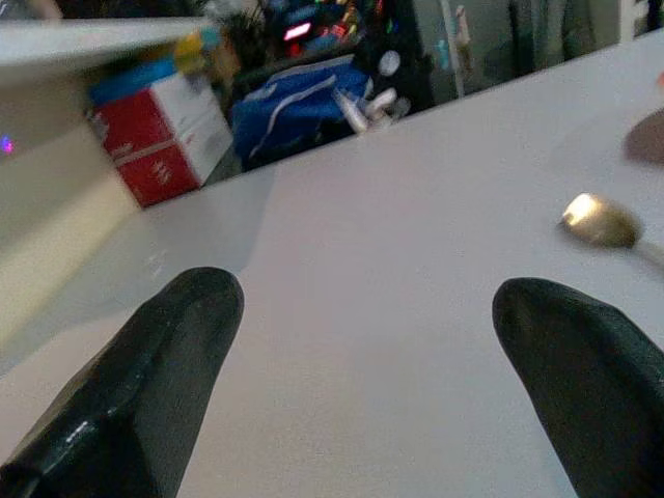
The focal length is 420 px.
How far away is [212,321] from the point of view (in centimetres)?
8.7

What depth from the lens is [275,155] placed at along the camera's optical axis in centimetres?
86.2

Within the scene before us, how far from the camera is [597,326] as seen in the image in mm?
72

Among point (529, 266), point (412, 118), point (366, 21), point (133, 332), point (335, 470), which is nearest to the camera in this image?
point (133, 332)

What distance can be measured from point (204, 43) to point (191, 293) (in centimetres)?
94.3

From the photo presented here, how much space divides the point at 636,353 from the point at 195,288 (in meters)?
0.08

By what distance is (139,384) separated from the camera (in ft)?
0.20

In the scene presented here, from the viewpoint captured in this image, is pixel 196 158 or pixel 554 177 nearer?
pixel 554 177

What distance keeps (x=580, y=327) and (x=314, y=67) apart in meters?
0.83

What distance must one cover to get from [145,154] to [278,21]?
23.15 inches

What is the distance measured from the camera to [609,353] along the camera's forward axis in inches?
2.64

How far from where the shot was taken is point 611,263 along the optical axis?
27.0 centimetres

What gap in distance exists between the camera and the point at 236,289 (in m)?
0.10

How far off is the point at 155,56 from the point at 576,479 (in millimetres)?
995

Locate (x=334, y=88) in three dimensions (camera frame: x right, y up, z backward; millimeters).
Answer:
(-2, 299, -792)

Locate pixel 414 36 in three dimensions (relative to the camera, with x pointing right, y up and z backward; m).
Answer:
(0.198, 0.530, -1.056)

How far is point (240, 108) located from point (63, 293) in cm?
47.4

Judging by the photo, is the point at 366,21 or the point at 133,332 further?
the point at 366,21

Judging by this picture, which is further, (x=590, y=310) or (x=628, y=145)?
(x=628, y=145)

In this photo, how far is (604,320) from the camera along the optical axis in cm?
7.3

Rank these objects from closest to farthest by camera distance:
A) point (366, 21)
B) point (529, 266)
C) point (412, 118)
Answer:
point (529, 266)
point (412, 118)
point (366, 21)

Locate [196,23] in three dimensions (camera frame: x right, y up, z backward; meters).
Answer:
(-0.292, 0.473, -0.884)

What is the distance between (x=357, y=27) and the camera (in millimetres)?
1148
